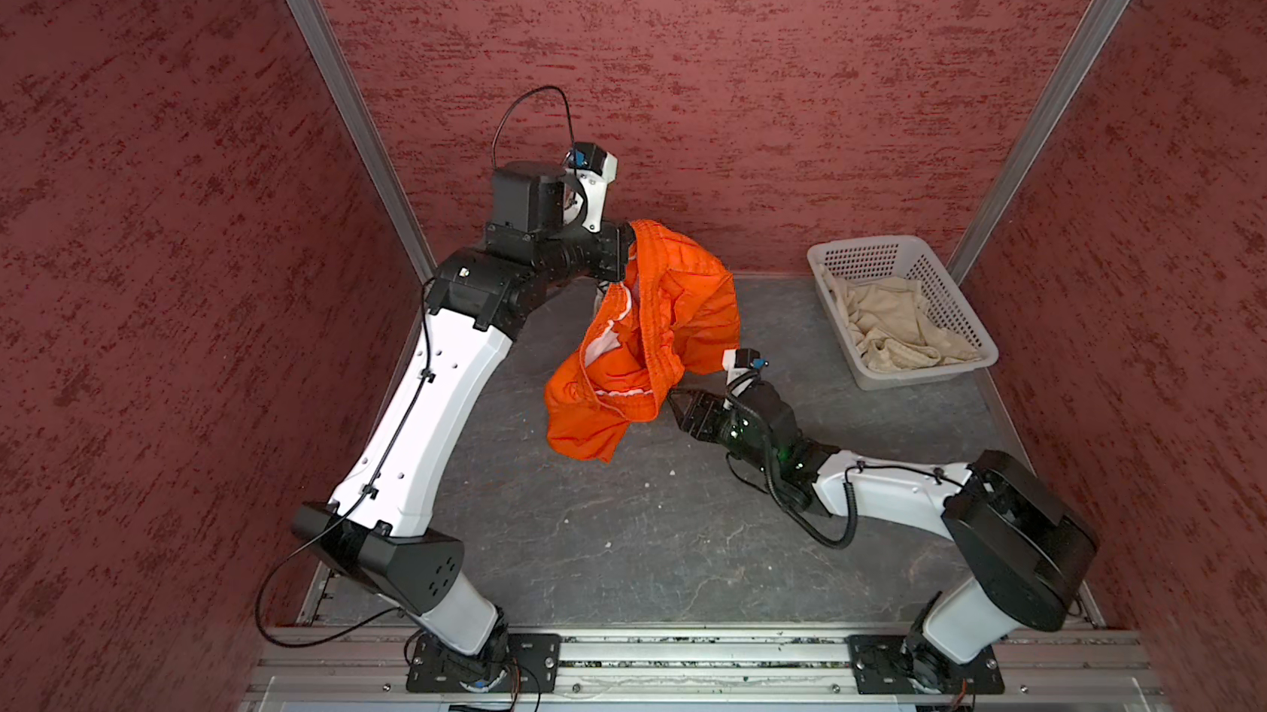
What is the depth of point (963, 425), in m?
1.008
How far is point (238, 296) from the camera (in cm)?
71.5
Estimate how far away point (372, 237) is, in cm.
104.5
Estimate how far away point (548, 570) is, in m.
0.837
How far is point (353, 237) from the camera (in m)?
0.980
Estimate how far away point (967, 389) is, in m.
1.060
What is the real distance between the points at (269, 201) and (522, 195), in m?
0.525
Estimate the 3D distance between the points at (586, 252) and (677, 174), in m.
0.529
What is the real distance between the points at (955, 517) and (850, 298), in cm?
71.0
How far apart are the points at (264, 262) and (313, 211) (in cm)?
14.2
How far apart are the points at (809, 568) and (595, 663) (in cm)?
34.4
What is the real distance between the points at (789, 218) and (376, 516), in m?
0.941
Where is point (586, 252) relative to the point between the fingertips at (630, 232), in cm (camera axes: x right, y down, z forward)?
-4.0, 4.2, -11.3
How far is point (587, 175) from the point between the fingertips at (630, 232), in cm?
12.8
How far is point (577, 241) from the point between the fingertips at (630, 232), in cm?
13.4
